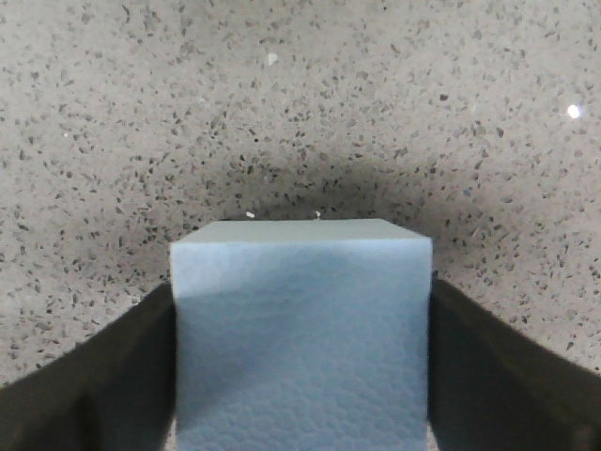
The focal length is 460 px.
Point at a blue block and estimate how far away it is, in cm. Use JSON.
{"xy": [303, 314], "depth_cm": 10.2}
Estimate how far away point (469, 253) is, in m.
0.170
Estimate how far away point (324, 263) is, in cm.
10.2
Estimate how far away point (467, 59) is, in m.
0.168
